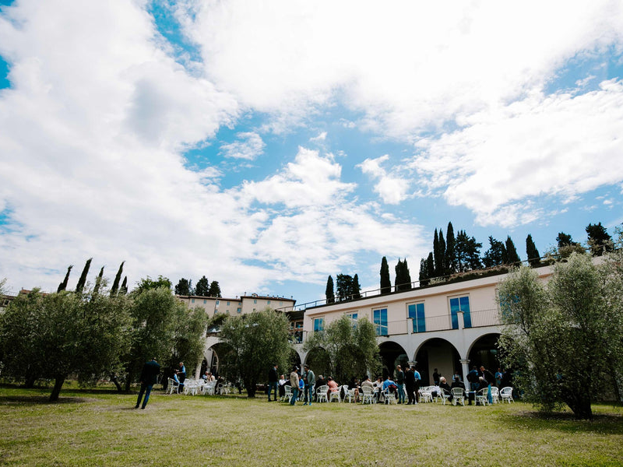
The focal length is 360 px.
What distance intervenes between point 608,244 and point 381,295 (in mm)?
17411

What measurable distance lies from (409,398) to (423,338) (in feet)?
29.0

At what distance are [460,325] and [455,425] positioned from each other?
44.9 feet

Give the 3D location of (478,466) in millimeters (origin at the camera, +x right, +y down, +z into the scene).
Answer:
(2413, 3375, 5154)

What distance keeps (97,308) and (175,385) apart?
8.64 m

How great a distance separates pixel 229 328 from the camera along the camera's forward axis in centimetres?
2087

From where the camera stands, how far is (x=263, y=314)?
68.3ft

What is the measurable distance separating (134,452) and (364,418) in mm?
5946

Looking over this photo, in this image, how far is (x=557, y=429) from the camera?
7.90 m

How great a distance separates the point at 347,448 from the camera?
6.12 m

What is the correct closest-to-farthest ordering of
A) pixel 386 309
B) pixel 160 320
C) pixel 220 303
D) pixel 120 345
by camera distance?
pixel 120 345
pixel 160 320
pixel 386 309
pixel 220 303

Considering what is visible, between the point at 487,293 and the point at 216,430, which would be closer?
the point at 216,430

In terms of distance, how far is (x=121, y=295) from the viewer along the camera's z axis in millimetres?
13086

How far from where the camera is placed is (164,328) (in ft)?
58.2

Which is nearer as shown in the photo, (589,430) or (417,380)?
(589,430)

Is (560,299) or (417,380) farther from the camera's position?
(417,380)

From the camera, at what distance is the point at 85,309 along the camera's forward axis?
1250 cm

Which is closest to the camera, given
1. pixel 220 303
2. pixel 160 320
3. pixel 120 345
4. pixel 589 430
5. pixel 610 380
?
pixel 589 430

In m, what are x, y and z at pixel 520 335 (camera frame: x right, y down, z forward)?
(7.18, 3.51, 12.22)

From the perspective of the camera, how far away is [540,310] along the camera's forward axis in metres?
12.0

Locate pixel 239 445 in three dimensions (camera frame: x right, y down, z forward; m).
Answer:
(-1.23, 3.66, 6.25)

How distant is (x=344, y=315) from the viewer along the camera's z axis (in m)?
22.9

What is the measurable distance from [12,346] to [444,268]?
40.7 metres
